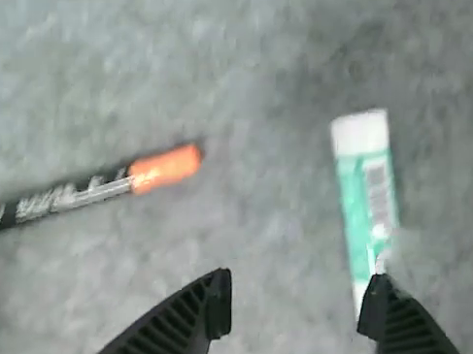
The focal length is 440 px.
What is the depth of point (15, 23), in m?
0.180
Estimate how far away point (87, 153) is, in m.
0.186
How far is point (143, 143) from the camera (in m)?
0.184
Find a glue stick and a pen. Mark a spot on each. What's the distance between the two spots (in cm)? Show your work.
Glue stick: at (369, 192), depth ≈ 16.6 cm
Pen: at (74, 199), depth ≈ 18.6 cm
Gap in the image plane ≈ 12.0 cm
Depth gap = 18.6 − 16.6 = 2.0 cm
Total distance = √(gap in the image plane² + depth gap²) = √(12.0² + 2.0²) = 12.2 cm
